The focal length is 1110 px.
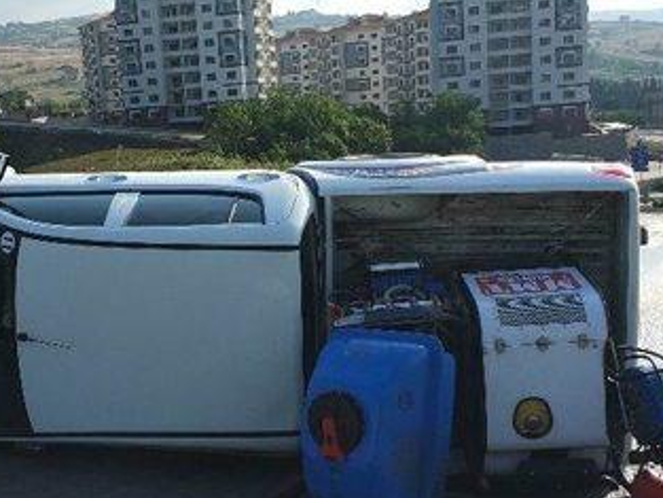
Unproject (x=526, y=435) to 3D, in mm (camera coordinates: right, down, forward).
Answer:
(938, 905, 5506)

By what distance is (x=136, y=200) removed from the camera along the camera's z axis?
608 cm

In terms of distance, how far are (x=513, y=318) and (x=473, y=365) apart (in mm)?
308

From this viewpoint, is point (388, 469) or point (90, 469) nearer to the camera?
point (388, 469)

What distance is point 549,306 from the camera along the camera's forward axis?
221 inches

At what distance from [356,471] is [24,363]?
83.2 inches

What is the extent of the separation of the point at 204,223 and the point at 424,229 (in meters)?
1.35

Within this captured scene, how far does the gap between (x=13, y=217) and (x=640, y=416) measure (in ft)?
11.3

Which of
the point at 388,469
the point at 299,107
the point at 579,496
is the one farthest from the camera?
the point at 299,107

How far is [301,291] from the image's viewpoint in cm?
581

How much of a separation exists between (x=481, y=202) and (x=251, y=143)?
66.5 metres

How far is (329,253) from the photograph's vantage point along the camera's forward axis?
6121 millimetres

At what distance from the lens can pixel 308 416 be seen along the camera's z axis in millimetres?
5160

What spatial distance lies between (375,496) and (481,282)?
141 cm

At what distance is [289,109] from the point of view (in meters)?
78.2

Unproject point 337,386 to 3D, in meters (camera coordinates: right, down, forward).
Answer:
(0.03, 0.63, 5.07)

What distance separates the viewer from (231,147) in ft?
232

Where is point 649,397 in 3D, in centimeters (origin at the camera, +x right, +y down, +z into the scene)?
(154, 72, 560)

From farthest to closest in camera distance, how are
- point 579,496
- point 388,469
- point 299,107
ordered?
point 299,107 → point 579,496 → point 388,469

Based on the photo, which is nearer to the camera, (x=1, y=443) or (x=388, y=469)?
(x=388, y=469)

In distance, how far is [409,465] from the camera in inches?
198

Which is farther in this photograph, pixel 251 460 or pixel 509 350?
pixel 251 460

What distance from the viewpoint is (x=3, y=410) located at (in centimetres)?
618
